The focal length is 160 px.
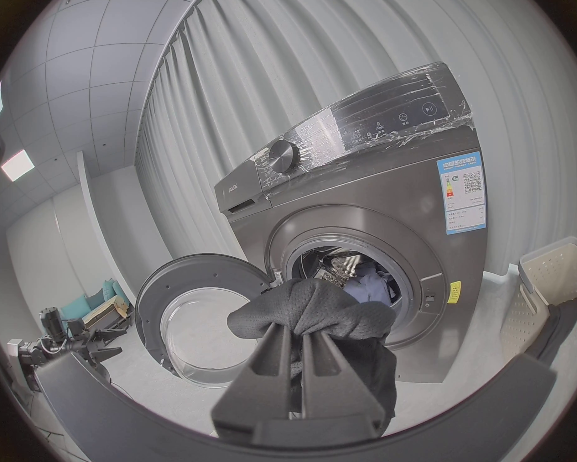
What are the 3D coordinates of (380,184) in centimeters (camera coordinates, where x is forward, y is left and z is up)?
(21.6, -13.6, 6.9)

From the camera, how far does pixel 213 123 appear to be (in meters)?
1.026

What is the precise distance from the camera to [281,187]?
318 mm

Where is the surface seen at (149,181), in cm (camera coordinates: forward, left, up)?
(241.7, 262.6, 90.4)

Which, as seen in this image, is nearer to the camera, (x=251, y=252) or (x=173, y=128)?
(x=251, y=252)

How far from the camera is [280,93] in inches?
27.79

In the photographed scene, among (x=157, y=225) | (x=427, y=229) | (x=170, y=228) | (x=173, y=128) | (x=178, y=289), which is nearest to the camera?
(x=427, y=229)

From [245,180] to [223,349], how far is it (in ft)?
1.637

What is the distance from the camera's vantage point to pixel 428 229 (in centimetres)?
19.9

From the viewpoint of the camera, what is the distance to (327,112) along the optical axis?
21.5cm

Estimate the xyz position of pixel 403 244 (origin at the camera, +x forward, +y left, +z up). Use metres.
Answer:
(0.238, -0.193, -0.023)

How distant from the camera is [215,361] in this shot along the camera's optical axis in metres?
0.411

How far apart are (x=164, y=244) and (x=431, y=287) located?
168.19 inches

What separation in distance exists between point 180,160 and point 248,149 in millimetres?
1048

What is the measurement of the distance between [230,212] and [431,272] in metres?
0.504

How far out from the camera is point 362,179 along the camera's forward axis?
0.745ft

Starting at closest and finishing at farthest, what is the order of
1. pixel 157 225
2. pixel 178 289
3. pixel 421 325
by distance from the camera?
pixel 421 325 → pixel 178 289 → pixel 157 225

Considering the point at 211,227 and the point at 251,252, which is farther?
the point at 211,227

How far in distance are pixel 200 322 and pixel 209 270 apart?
0.526 feet

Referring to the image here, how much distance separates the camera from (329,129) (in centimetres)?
22.1

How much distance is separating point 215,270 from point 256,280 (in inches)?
4.45

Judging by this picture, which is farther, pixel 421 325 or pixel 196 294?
pixel 196 294

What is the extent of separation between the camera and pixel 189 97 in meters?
1.021
